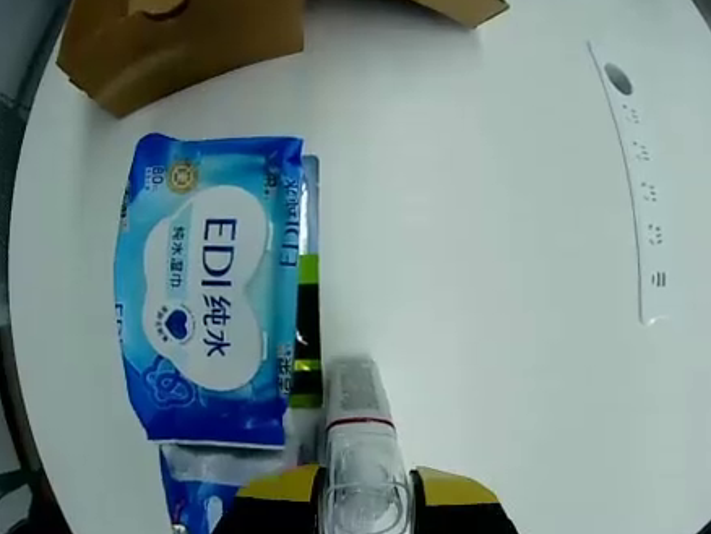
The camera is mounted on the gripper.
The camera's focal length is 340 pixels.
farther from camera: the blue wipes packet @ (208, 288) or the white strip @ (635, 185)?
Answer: the white strip
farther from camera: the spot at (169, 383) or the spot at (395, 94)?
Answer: the spot at (395, 94)
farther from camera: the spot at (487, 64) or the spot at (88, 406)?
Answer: the spot at (487, 64)
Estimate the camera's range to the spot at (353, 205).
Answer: 21.5 cm
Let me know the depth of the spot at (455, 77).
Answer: 22.8 cm
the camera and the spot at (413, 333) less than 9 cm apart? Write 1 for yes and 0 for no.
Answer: 0
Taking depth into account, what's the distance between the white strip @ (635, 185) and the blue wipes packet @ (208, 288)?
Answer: 35.8 cm
